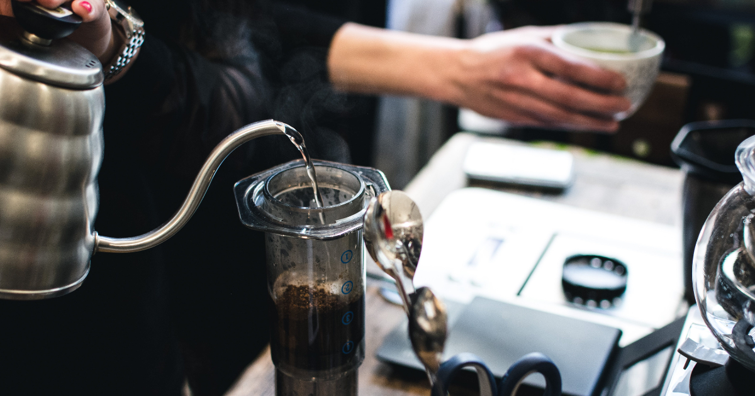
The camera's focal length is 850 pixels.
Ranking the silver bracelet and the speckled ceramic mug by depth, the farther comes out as the speckled ceramic mug.
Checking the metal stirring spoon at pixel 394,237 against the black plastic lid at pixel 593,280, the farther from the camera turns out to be the black plastic lid.
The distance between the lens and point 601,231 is 96 cm.
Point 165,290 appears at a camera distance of 85 cm.
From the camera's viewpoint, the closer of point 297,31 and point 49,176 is point 49,176.
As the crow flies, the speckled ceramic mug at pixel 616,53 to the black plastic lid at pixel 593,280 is 26 cm.
